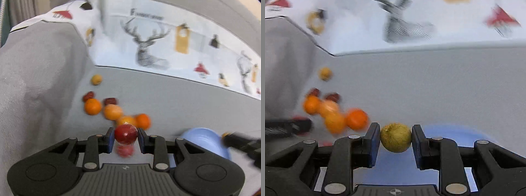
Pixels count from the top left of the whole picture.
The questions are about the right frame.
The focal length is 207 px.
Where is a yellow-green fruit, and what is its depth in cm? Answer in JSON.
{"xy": [396, 137], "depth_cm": 13.1}
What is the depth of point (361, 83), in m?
0.412
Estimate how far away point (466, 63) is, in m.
0.369
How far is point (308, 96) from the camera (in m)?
0.403
